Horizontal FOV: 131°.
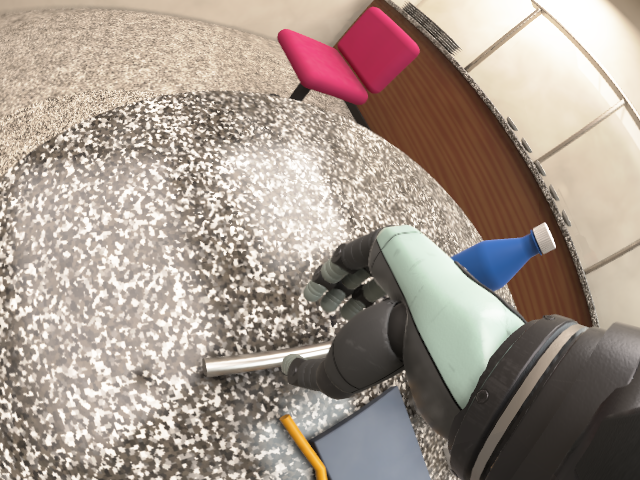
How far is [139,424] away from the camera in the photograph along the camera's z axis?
0.148m

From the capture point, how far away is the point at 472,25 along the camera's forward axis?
5.800 ft

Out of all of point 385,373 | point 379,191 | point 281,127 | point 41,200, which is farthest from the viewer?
point 379,191

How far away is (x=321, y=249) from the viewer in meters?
0.334

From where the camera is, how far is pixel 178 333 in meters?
0.201

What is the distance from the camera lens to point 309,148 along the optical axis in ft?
1.349

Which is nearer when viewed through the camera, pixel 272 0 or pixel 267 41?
pixel 272 0

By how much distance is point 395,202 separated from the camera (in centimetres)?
48.8

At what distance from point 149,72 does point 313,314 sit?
1.696 m

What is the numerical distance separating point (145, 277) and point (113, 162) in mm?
127

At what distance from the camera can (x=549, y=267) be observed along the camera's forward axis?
4.095 ft

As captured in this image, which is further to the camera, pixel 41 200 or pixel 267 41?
pixel 267 41

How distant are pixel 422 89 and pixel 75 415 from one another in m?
2.254

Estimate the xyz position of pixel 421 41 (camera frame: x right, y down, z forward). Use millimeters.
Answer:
(778, -1522, 1674)

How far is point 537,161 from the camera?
1.352 meters

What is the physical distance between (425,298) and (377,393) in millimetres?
257

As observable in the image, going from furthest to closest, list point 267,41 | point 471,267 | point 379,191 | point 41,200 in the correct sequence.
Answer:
1. point 267,41
2. point 379,191
3. point 471,267
4. point 41,200

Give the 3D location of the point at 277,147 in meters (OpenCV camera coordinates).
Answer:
(-0.059, -0.128, 0.370)

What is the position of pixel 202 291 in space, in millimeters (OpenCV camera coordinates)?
(-104, 45, 230)

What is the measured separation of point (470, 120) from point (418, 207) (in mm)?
1460

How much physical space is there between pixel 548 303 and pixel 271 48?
9.507 feet

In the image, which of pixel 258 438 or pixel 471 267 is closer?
pixel 258 438

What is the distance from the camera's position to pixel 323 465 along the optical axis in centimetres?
20.0
